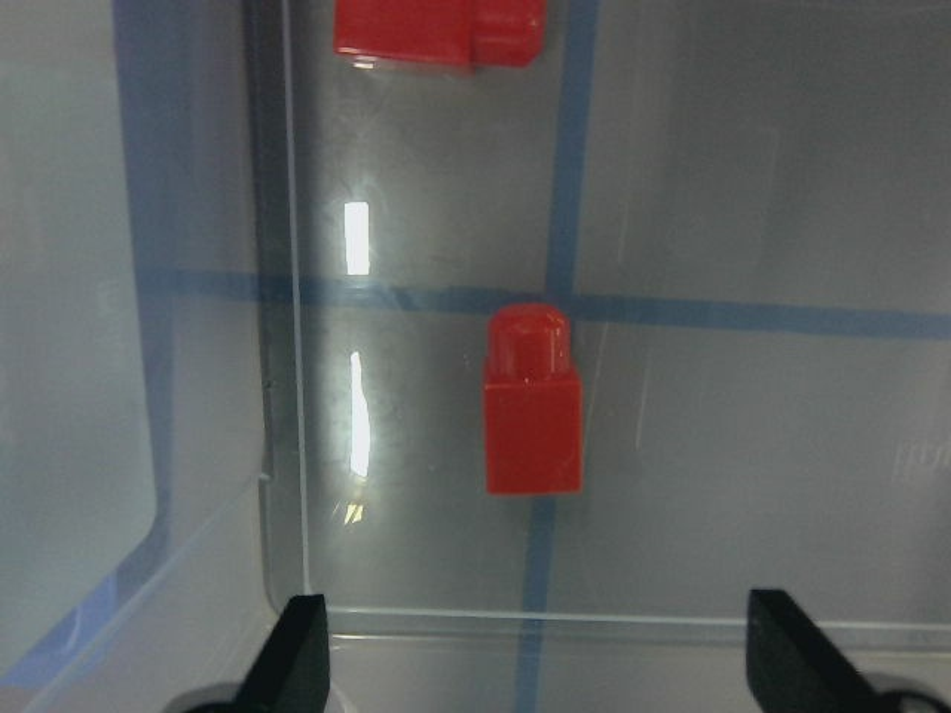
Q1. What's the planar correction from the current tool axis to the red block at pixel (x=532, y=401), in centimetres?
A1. right 0.5 cm, up 3.7 cm

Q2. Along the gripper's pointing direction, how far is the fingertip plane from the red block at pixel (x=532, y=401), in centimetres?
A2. 6.6 cm

